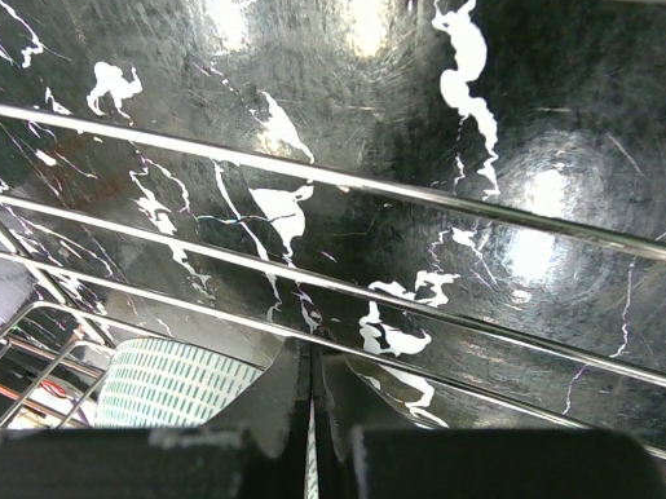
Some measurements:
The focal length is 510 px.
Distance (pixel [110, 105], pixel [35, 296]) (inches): 9
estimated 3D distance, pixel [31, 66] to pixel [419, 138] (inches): 4
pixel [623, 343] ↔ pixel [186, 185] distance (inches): 5
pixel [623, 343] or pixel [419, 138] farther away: pixel [623, 343]
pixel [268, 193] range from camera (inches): 5
